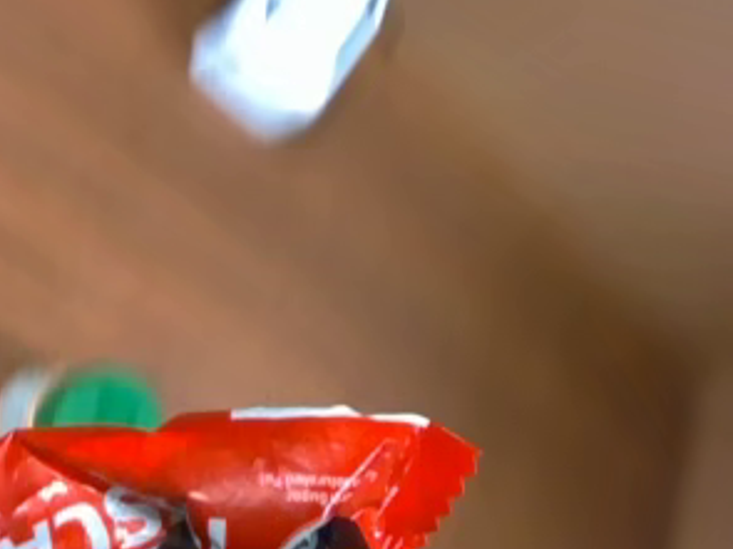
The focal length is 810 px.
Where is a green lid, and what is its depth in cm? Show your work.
Location: (98, 393)
Edge pixels: (46, 396), (155, 399)
Span in pixels = sqrt((155 - 46)**2 + (399 - 396)**2) = 109 px
True span ~ 5.7 cm
Depth = focal length * true span / span in pixels = 810 * 5.7 / 109 = 42.4 cm
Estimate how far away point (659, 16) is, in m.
0.57
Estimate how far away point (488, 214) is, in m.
0.77
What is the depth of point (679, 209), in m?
0.77
